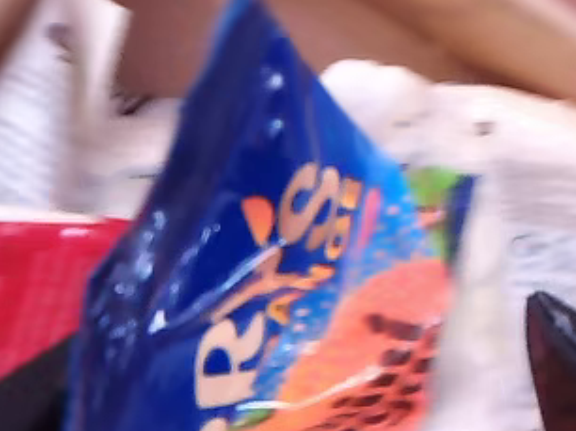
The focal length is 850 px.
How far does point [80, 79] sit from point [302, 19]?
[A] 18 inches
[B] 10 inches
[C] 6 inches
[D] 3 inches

[D]

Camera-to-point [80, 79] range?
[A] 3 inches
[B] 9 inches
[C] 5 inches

[B]

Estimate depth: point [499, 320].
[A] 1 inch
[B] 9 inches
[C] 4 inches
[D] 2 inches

[B]

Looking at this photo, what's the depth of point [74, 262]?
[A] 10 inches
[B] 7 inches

[B]

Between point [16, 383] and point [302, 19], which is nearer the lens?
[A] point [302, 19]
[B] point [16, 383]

[B]

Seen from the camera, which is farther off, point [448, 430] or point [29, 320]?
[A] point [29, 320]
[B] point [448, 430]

[B]

